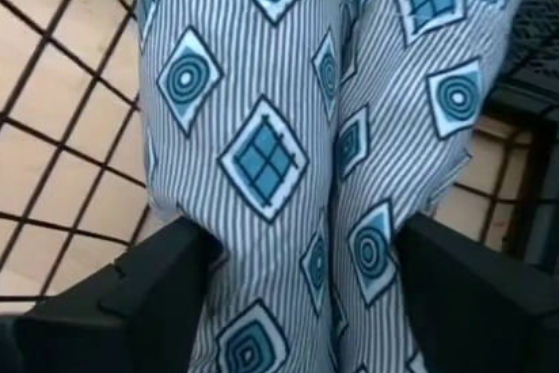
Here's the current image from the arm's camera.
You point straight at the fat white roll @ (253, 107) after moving 10 millimetres left and 32 millimetres up.
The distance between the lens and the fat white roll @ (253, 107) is 92 millimetres.
